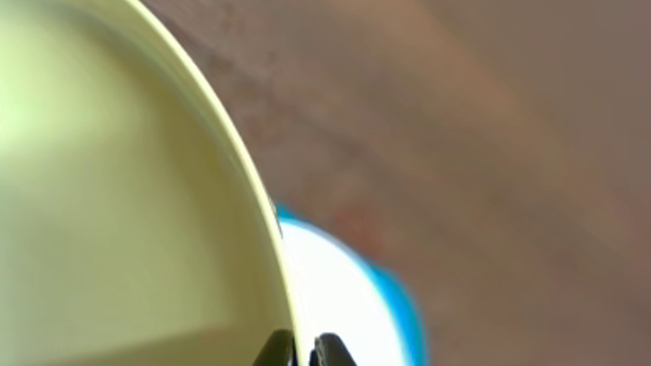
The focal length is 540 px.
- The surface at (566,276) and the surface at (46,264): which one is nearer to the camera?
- the surface at (46,264)
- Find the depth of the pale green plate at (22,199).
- 13.1 cm
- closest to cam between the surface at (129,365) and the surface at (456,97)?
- the surface at (129,365)
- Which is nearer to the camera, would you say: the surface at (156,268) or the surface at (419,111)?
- the surface at (156,268)
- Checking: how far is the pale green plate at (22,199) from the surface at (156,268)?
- 4.1 cm
